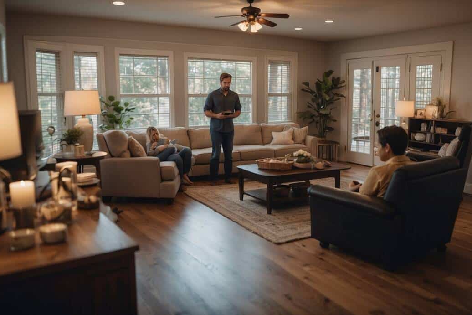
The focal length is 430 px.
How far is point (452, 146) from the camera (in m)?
5.24
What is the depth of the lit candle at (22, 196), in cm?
201.6
